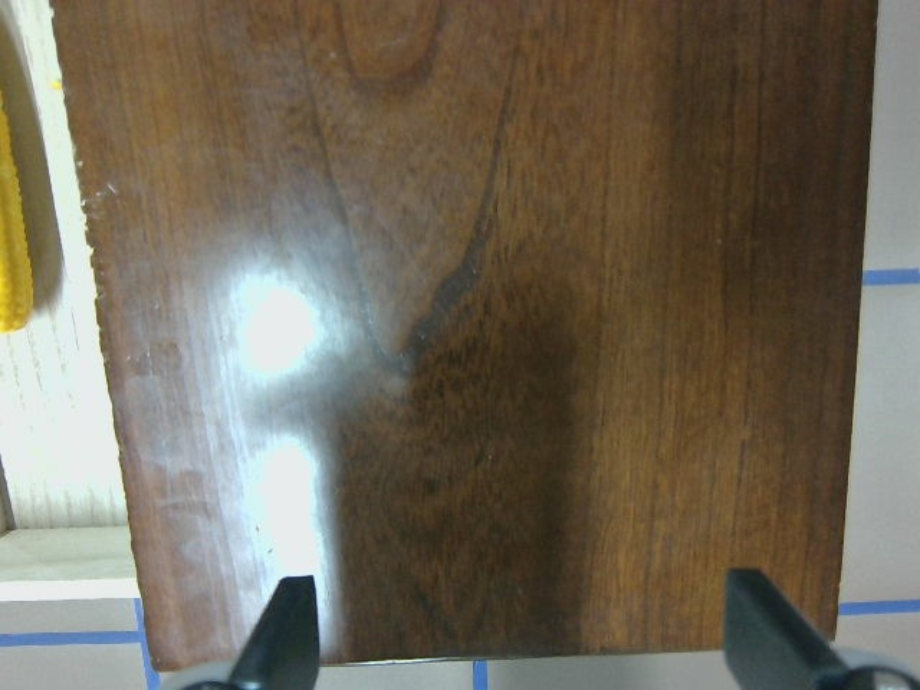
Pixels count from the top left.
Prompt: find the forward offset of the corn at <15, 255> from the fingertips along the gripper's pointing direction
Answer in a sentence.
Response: Measured along the approach axis, the fingertips are short of the corn at <15, 255> by 5.3 inches.

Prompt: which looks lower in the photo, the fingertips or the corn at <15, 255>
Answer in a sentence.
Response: In the photo, the fingertips appear lower than the corn at <15, 255>.

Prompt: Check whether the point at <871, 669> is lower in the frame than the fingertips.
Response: Yes.

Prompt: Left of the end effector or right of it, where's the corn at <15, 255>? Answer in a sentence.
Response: From the hand's current position, the corn at <15, 255> is to the left.

